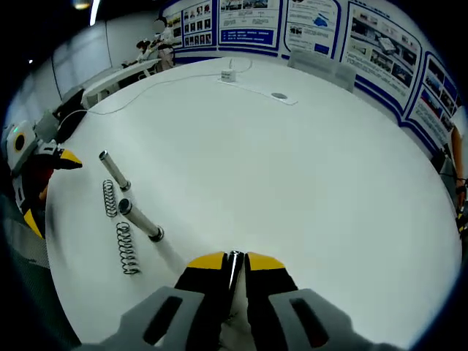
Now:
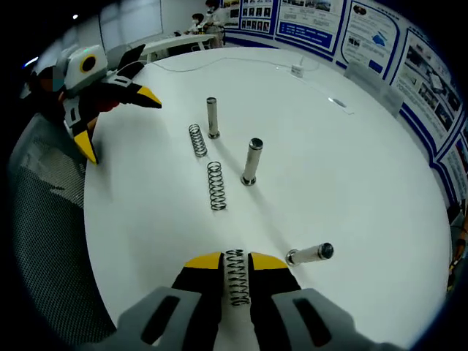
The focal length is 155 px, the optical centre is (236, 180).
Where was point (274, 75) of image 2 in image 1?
[201, 89]
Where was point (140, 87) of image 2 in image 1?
[62, 151]
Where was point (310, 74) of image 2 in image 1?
[243, 75]
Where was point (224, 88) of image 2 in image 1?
[144, 122]
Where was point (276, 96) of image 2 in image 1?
[197, 113]
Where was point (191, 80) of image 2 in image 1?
[118, 121]
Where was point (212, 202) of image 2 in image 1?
[129, 261]
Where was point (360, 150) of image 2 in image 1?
[308, 142]
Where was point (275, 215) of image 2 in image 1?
hidden
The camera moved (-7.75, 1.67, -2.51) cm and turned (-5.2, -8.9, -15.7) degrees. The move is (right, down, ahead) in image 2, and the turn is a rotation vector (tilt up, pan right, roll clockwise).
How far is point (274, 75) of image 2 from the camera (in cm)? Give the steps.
In image 1: (201, 89)
Lens distortion: too large to triangulate
Estimated depth ≈ 36.6 cm
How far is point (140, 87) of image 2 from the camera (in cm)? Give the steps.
In image 1: (62, 151)
Lens distortion: too large to triangulate
Estimated depth ≈ 16.5 cm
